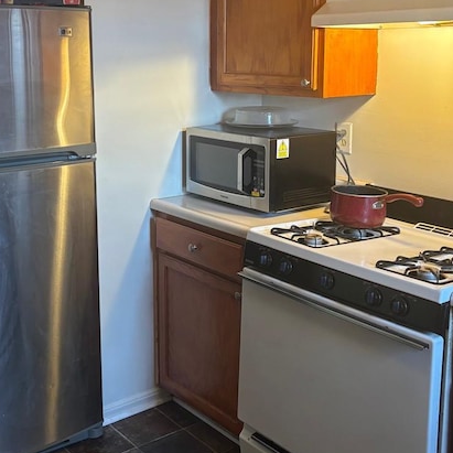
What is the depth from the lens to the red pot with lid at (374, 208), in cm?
238.5
